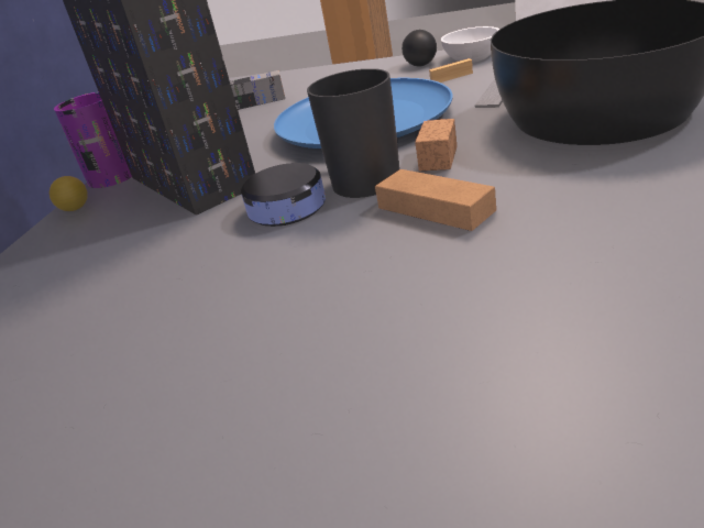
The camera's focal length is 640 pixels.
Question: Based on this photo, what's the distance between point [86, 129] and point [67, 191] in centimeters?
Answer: 8.9

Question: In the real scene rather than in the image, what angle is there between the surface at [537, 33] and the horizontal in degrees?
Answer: 86

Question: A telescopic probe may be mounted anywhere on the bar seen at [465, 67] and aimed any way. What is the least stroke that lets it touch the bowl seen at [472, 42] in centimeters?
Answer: 3.1

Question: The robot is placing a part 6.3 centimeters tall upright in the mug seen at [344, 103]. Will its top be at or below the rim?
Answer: Yes

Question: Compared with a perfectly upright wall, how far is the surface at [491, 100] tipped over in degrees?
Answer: 88

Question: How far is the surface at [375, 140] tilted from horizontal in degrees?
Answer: 87

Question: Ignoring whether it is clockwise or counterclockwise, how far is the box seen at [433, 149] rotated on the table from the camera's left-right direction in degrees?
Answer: 76

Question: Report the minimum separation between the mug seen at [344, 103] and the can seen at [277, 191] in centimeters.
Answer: 1.1

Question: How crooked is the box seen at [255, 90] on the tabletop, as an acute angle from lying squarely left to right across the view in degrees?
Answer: 9

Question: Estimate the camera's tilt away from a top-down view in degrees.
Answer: 59

